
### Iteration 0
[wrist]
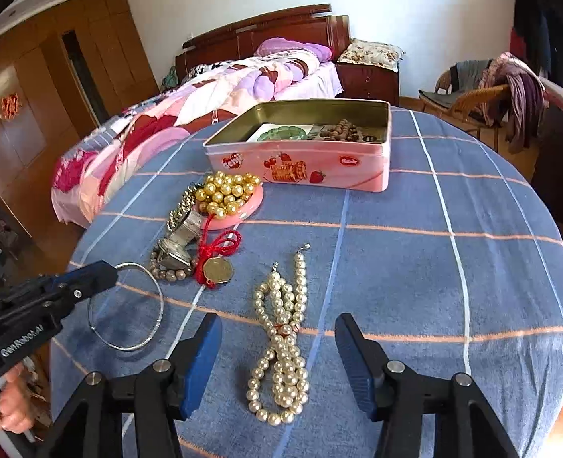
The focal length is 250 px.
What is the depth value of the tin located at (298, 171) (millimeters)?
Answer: Around 231 mm
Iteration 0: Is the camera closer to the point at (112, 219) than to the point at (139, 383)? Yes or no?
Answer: No
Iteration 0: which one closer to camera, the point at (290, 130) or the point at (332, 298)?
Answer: The point at (332, 298)

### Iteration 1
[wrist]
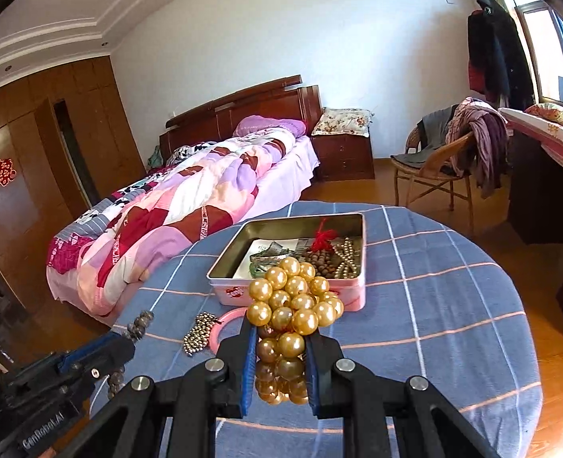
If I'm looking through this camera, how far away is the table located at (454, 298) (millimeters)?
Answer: Around 219 mm
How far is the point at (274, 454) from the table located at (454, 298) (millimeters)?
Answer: Around 244 mm
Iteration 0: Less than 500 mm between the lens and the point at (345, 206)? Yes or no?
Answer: Yes
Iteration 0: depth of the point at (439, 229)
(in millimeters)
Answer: Around 167 mm
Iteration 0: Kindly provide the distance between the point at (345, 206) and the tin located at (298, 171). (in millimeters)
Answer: Around 58 mm
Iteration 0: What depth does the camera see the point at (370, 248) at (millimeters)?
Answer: Around 169 mm
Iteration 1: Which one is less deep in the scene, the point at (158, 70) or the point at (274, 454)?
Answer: The point at (274, 454)
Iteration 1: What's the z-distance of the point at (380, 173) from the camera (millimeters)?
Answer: Around 2174 mm
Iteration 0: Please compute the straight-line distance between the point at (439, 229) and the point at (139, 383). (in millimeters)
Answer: Around 210 mm
